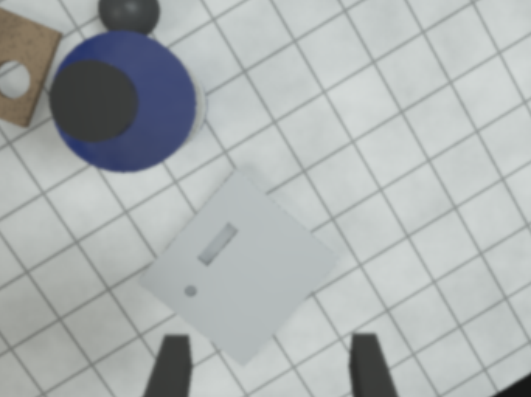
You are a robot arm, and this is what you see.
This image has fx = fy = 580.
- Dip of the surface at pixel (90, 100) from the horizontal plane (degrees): 0°
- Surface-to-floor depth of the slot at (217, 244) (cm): 1.0 centimeters
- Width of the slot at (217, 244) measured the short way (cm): 1.0 centimeters
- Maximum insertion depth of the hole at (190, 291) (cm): 0.6 centimeters
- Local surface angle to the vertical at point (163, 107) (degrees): 27°
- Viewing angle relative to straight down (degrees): 9°
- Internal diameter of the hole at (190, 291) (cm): 0.9 centimeters
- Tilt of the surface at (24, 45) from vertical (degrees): 90°
